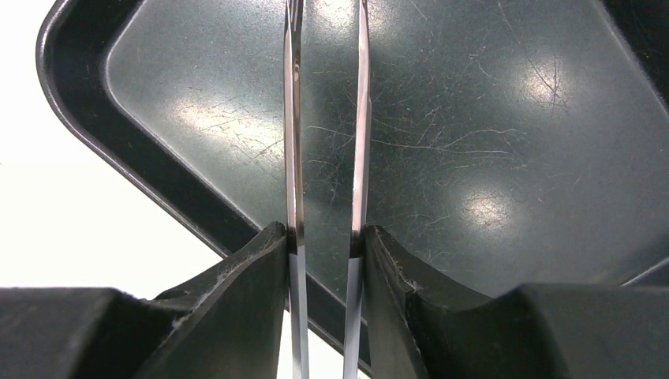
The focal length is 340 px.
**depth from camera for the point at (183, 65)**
The point at (183, 65) lies at roughly 178 millimeters from the camera.

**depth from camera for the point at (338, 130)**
The point at (338, 130) lies at roughly 189 millimeters from the camera.

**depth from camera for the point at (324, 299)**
The point at (324, 299) lies at roughly 224 millimeters from the camera.

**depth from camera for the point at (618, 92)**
The point at (618, 92) lies at roughly 176 millimeters from the camera.

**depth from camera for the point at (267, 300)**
The point at (267, 300) lies at roughly 98 millimeters from the camera.

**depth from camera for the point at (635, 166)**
The point at (635, 166) lies at roughly 190 millimeters from the camera.

